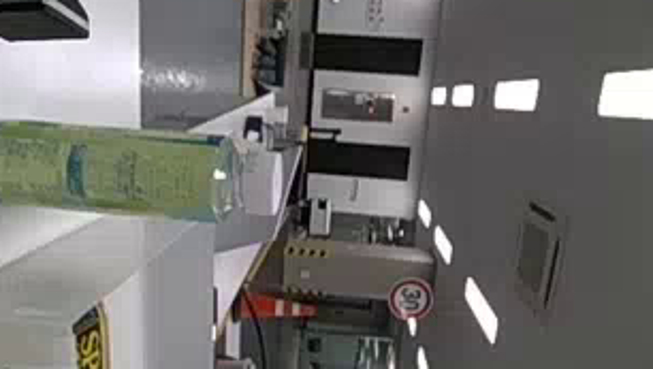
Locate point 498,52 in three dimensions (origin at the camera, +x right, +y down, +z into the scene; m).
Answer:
(2.168, -1.673, 5.991)

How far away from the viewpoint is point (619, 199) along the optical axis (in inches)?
115.60

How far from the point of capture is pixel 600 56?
11.226 feet

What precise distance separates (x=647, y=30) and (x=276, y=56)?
333.2 centimetres

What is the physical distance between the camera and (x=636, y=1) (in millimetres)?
3054

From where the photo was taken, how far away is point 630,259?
2.767 m

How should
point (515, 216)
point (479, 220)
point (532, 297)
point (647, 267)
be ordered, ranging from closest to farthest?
point (647, 267), point (532, 297), point (515, 216), point (479, 220)

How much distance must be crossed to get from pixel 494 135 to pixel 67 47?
5899mm

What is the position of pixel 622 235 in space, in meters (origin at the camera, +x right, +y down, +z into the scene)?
(1.815, 0.318, 2.875)

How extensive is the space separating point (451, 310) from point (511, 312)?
7.773ft

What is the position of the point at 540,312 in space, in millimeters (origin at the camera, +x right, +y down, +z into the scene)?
(1786, 1073, 3858)

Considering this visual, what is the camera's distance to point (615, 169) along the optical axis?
303.1 centimetres

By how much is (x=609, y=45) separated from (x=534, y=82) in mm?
1341

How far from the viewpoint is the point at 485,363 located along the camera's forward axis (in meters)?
5.113

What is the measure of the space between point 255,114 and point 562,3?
3765 millimetres

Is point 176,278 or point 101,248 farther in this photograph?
point 176,278

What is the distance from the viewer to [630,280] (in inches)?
108.03

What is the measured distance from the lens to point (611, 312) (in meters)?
2.897

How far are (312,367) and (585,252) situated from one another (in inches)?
360.65

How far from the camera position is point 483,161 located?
6.148 metres

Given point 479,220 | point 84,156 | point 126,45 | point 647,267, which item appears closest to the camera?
point 84,156

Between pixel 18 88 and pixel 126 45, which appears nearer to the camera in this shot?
pixel 18 88

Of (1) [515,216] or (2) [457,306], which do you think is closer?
(1) [515,216]
